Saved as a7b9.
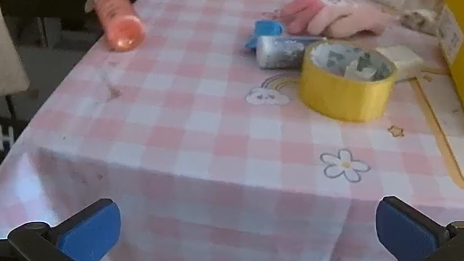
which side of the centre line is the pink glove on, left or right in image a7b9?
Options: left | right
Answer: right
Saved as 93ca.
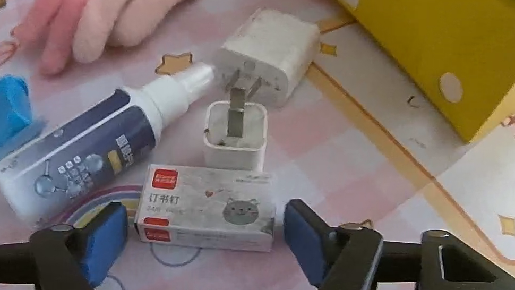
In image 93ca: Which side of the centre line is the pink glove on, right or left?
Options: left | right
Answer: left
